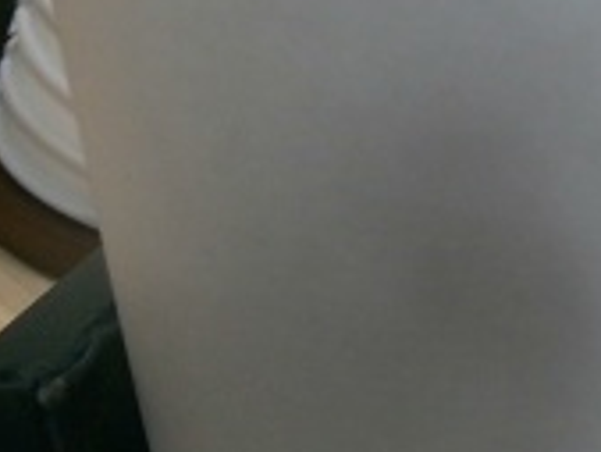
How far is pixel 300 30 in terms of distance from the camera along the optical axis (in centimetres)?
4.5

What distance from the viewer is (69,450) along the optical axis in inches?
2.71

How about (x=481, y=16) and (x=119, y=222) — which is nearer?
(x=481, y=16)

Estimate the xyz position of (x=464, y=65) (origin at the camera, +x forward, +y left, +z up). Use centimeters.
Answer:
(4.2, -0.9, 0.9)

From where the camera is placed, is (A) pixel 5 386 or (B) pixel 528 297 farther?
(A) pixel 5 386

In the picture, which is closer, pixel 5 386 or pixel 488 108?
pixel 488 108

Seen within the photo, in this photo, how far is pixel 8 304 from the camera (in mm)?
196

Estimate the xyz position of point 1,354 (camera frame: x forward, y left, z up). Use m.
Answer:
(0.071, 0.024, -0.011)

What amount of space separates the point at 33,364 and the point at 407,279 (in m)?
0.036

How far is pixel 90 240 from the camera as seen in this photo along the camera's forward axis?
208 mm

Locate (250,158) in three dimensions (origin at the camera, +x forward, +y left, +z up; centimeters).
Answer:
(4.9, 0.3, 0.4)

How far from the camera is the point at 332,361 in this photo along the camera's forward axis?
5.2 centimetres

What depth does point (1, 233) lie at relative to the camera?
0.677ft

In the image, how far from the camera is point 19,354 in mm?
71

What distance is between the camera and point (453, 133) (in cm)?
4.3

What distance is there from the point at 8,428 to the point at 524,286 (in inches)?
1.73

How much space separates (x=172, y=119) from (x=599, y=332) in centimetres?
3.0

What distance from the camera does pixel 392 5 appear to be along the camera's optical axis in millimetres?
42
